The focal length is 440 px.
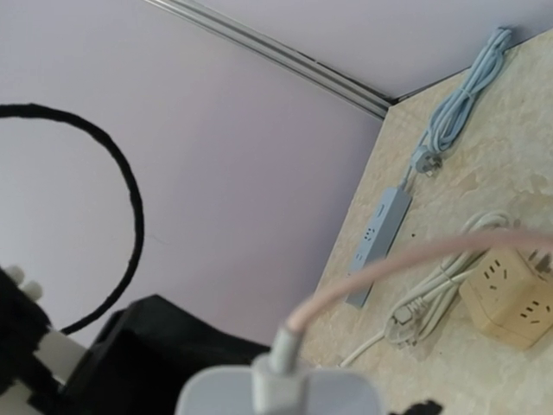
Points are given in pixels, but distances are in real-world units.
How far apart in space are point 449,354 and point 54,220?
65.8 cm

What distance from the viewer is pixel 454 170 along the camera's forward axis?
0.52 meters

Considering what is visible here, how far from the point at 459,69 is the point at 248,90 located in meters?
0.38

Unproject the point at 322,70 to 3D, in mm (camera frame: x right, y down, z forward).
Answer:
(98, -266, 830)

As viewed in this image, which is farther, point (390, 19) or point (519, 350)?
point (390, 19)

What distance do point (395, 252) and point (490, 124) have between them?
0.21m

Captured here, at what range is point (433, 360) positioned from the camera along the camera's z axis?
0.41m

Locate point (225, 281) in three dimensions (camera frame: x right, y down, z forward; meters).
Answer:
(-0.084, 0.133, 0.788)

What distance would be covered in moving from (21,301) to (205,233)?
2.114 ft

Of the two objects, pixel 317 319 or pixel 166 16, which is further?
pixel 166 16

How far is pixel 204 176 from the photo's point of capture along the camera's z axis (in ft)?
2.59

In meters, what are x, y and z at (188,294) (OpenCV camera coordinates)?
(-0.149, 0.155, 0.773)

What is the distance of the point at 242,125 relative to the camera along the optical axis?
0.81 m

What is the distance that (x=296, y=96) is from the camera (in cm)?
83.5

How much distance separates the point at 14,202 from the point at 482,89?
76.5cm

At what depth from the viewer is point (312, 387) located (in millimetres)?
87

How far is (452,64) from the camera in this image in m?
0.62

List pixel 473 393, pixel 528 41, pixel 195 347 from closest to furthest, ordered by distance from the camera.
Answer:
pixel 195 347 < pixel 473 393 < pixel 528 41

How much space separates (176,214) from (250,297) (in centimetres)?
20.1

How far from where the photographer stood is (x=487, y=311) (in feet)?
0.97

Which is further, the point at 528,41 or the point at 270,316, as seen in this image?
the point at 270,316

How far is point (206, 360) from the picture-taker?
0.15 m

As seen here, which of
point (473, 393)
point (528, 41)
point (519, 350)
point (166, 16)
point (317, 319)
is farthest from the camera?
point (166, 16)
